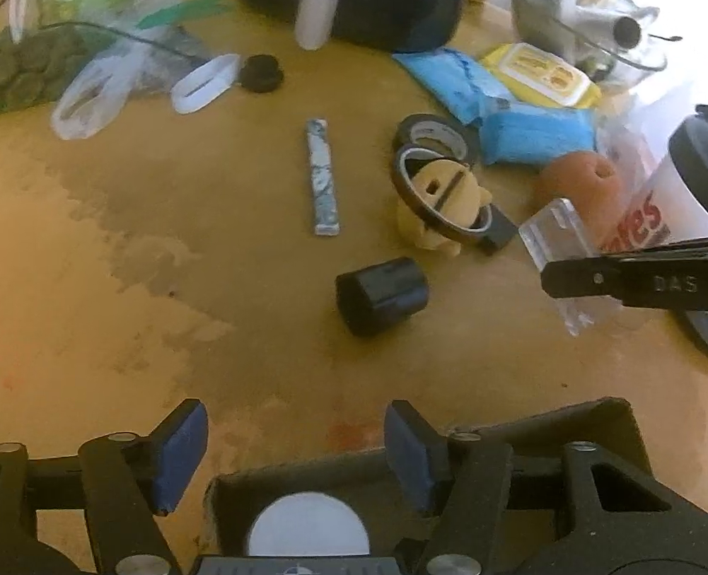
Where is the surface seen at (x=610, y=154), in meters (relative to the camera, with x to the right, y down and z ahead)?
(0.259, -0.132, 0.473)

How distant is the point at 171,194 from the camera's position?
36.7 centimetres

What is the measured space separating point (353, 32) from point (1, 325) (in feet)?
1.426

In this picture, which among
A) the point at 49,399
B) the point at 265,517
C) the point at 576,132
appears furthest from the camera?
the point at 576,132

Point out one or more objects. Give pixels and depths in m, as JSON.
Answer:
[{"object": "case", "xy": [560, 238], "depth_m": 0.260}, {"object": "white round lid", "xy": [309, 528], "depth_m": 0.209}, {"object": "cardboard box", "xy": [606, 422], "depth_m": 0.280}]

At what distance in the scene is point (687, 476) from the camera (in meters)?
0.342

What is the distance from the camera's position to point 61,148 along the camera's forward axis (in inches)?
14.42

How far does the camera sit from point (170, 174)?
376mm

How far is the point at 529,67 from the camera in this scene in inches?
20.33

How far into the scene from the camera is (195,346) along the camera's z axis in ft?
1.019

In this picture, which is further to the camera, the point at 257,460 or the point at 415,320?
the point at 415,320

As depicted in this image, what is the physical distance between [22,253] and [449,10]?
47.4cm

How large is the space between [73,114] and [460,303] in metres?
0.339

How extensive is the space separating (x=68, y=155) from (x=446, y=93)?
0.349m

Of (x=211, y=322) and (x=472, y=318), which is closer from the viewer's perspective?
(x=211, y=322)

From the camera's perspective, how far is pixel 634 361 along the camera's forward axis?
1.266 feet

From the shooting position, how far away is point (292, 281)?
0.352 m

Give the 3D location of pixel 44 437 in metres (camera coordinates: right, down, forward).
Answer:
(-0.176, 0.087, 0.256)
